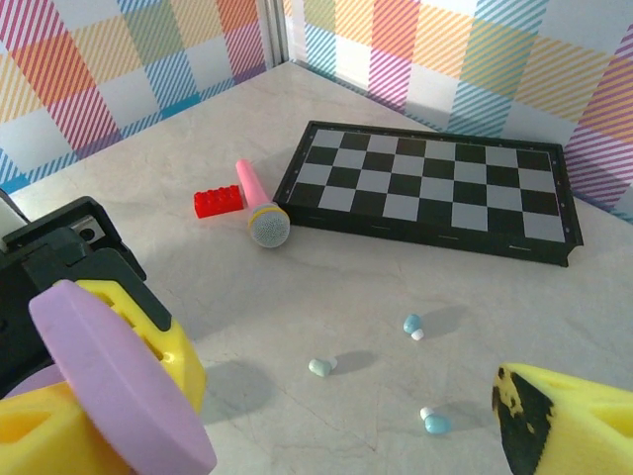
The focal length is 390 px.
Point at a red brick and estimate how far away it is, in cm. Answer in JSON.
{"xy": [217, 202], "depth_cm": 52.9}
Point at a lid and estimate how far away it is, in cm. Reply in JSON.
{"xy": [118, 386], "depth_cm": 7.1}
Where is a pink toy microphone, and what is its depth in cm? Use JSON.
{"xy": [259, 213], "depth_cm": 46.7}
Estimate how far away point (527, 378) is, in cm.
7.9
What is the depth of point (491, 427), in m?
0.345
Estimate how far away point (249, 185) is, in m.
0.535
